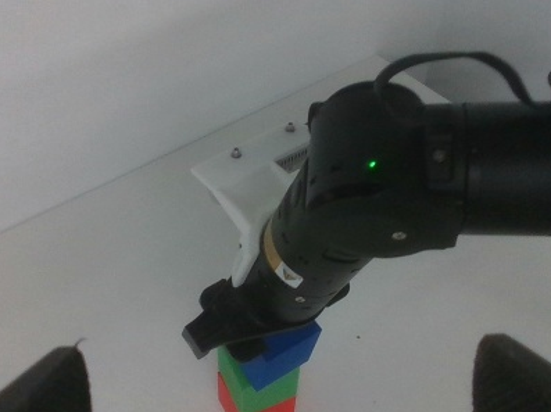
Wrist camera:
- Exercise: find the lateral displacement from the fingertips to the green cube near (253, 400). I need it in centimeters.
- 1.0 centimeters to the left
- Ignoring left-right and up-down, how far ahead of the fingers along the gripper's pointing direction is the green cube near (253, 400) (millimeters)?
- 308 millimeters
